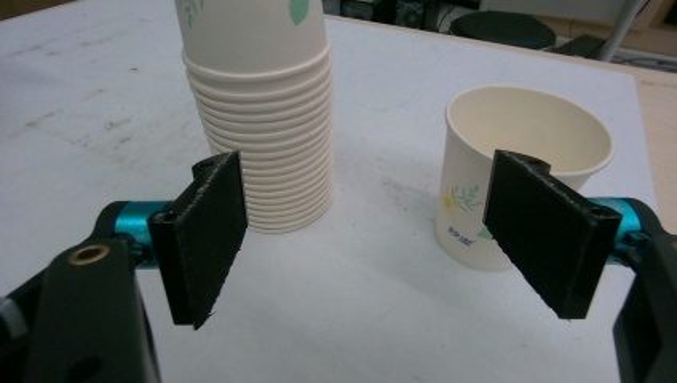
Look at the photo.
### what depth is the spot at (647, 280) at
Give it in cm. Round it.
6 cm.

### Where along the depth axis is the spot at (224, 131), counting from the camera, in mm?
168 mm.

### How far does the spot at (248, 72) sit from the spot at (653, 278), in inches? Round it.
6 in.

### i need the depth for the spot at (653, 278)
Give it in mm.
64 mm.

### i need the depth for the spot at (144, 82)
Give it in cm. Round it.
36 cm.

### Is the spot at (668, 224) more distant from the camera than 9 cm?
Yes.

